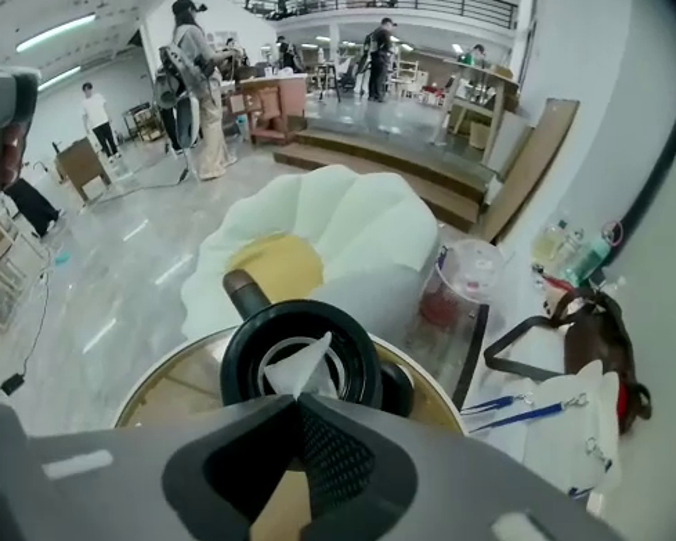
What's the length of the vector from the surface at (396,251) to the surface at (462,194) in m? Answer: 1.369 m
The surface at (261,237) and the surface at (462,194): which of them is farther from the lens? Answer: the surface at (462,194)
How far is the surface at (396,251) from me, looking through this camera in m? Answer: 0.523 m
